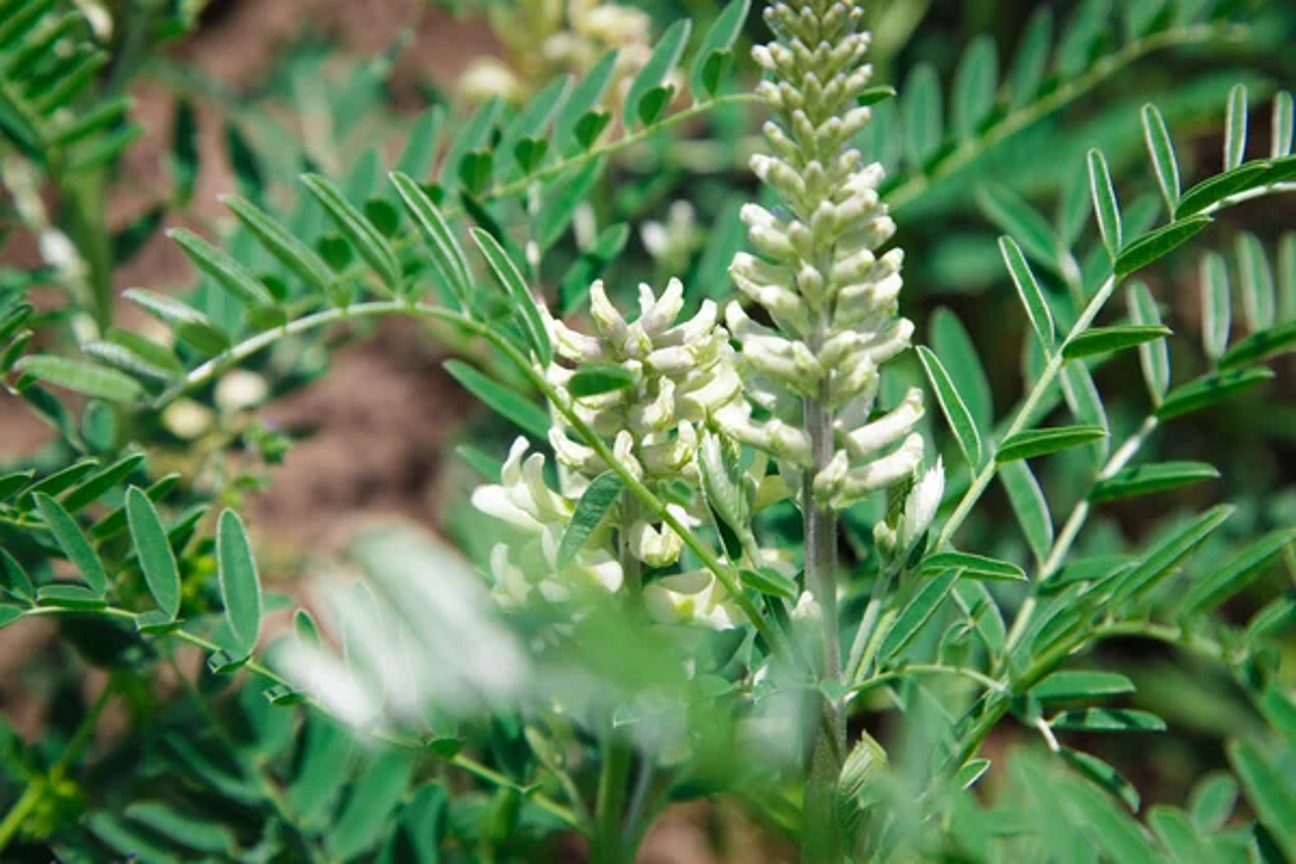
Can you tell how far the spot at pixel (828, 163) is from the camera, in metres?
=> 0.286 m
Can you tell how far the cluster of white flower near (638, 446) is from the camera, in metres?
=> 0.303 m
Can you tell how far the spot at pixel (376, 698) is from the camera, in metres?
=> 0.318 m
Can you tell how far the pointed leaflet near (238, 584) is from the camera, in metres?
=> 0.318 m
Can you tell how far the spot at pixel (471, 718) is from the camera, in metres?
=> 0.326 m
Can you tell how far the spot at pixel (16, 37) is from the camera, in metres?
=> 0.373 m
